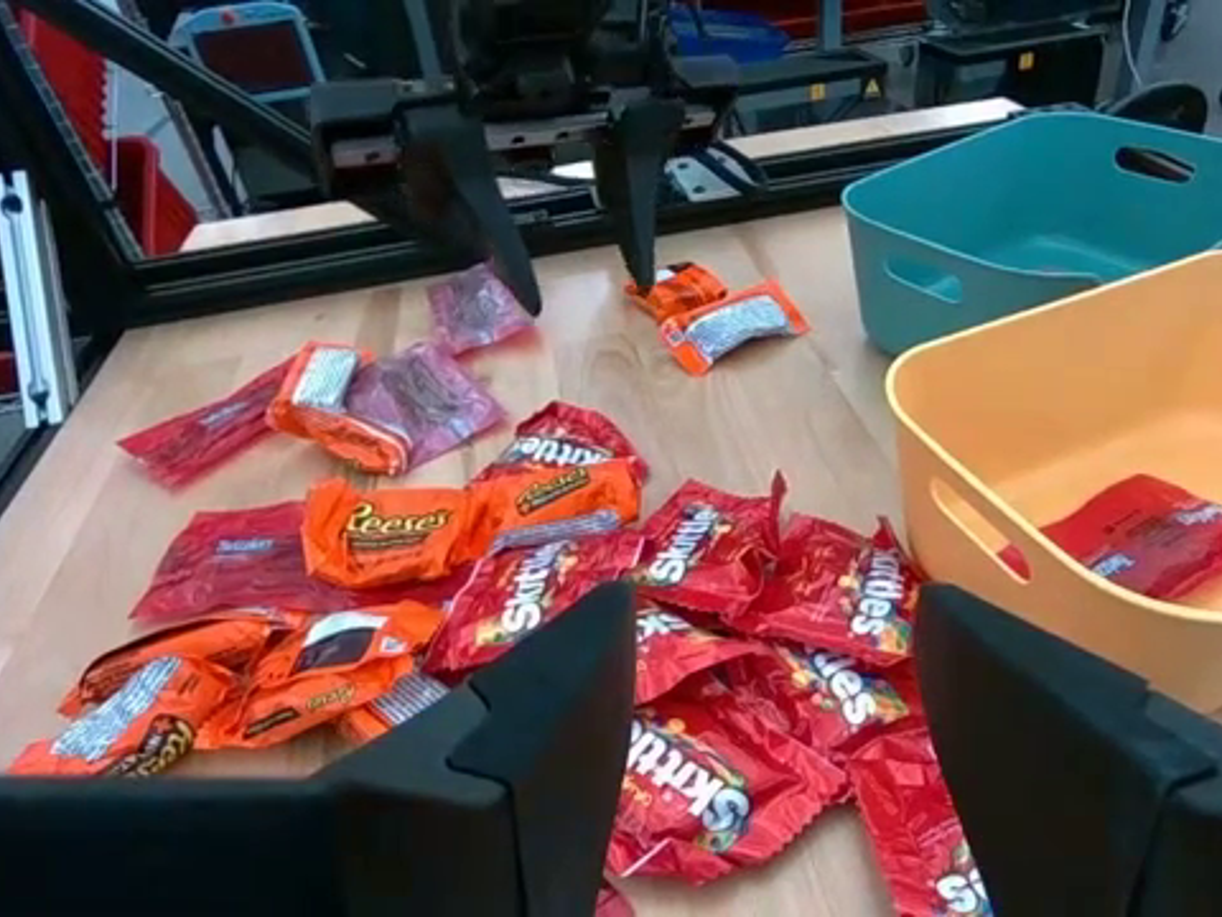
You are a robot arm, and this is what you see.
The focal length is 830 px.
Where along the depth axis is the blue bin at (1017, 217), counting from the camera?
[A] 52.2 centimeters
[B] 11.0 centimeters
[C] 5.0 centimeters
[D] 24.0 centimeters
A
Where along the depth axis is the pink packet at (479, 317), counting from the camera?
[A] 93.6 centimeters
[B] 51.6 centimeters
B
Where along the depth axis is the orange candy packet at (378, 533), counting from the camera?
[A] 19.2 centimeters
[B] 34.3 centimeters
B
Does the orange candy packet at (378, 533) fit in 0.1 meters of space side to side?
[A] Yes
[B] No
A
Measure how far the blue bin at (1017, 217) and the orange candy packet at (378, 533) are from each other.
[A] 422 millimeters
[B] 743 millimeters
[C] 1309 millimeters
A
